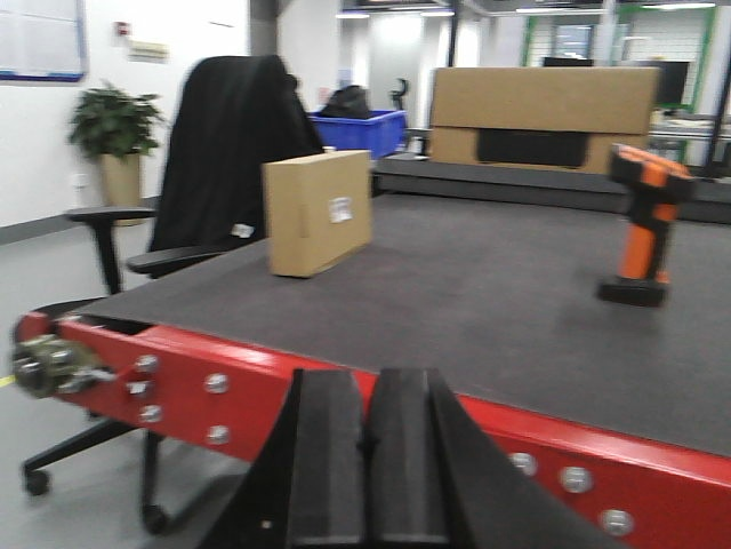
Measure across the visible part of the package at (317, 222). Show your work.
Actual span: about 16.1 cm
Opposite edges: (317, 154), (317, 272)
Span in the image = 272 - 154 = 118 px
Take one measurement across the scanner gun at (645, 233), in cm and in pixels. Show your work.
Actual span: about 17.7 cm
Opposite edges: (637, 306), (654, 154)
Span in the image = sqrt((654 - 637)^2 + (306 - 154)^2) = 153 px
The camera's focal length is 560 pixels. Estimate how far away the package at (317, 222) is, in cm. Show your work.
Distance from the camera = focal length * actual span / span in the image = 560 * 16.1 / 118 = 76.4 cm
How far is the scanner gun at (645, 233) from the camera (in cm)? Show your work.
Distance from the camera = focal length * actual span / span in the image = 560 * 17.7 / 153 = 64.8 cm
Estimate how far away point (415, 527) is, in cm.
8.1
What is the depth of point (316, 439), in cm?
9.5
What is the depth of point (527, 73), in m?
1.341
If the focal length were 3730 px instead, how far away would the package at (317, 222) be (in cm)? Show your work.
Distance from the camera = focal length * actual span / span in the image = 3730 * 16.1 / 118 = 508.9 cm
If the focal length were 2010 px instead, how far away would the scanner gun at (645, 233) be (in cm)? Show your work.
Distance from the camera = focal length * actual span / span in the image = 2010 * 17.7 / 153 = 232.5 cm
